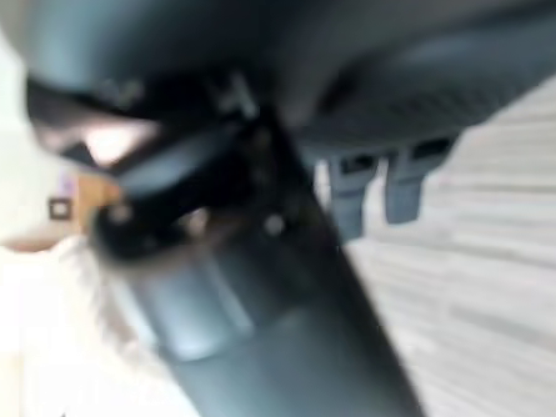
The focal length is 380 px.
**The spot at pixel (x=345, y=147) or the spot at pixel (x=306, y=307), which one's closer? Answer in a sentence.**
Of the spot at pixel (x=306, y=307) and the spot at pixel (x=345, y=147), the shallower in depth is the spot at pixel (x=306, y=307).

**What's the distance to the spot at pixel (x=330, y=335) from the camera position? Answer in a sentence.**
The depth of the spot at pixel (x=330, y=335) is 6.9 cm.

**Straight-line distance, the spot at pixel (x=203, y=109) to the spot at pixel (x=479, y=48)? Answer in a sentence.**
Measured in 3D, the distance from the spot at pixel (x=203, y=109) to the spot at pixel (x=479, y=48) is 4.7 cm.

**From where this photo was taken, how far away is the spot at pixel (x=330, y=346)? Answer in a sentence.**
From the lens, the spot at pixel (x=330, y=346) is about 6.9 cm away.

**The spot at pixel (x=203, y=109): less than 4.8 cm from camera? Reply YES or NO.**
NO

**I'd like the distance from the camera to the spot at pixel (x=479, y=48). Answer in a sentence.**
From where the picture was taken, the spot at pixel (x=479, y=48) is about 6.7 cm away.

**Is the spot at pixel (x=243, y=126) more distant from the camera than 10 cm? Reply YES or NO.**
NO

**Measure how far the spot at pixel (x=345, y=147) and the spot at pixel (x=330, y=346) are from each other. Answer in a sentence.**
The 3D distance between the spot at pixel (x=345, y=147) and the spot at pixel (x=330, y=346) comes to 4.7 cm.

